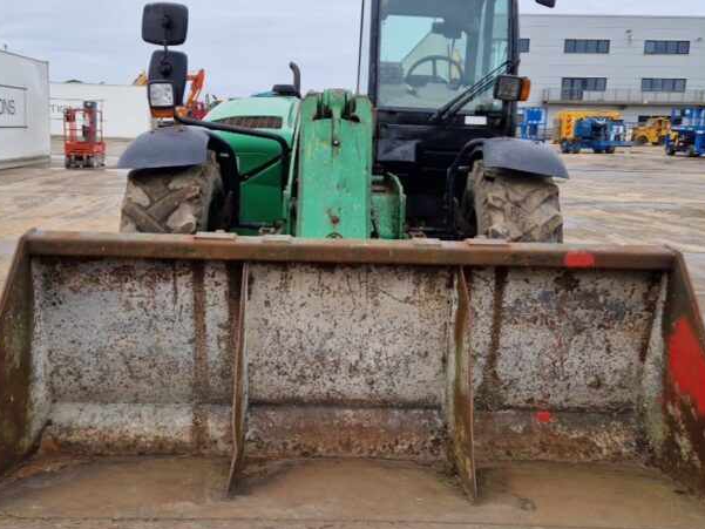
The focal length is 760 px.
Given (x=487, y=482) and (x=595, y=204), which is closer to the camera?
(x=487, y=482)

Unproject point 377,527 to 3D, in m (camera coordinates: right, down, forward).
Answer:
(0.08, 0.82, 2.35)

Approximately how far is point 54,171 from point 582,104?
163ft

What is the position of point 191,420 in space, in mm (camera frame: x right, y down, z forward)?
(-627, 609, 2945)

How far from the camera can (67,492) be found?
2.52 metres

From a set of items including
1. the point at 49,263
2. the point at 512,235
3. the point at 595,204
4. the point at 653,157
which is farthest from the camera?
the point at 653,157

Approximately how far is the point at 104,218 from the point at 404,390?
30.3 feet

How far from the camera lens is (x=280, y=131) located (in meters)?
5.71

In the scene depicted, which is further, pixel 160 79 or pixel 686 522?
pixel 160 79

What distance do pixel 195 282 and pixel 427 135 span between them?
8.05ft

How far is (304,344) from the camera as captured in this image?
119 inches

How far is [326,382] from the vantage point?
3.03 meters

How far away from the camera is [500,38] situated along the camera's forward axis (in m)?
5.04

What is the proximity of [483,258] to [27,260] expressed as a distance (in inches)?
67.3

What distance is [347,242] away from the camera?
9.30 ft

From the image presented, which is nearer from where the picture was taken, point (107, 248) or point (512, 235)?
point (107, 248)

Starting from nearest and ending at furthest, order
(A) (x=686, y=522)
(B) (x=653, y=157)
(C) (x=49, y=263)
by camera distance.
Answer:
(A) (x=686, y=522) → (C) (x=49, y=263) → (B) (x=653, y=157)

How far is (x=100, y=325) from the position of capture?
9.79 feet

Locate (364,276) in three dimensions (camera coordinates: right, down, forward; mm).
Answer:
(46, 46, 2991)

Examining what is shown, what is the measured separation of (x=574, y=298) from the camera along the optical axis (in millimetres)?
3011

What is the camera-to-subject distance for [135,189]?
3863mm

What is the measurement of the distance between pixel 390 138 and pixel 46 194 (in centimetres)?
1192

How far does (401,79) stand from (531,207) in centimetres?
156
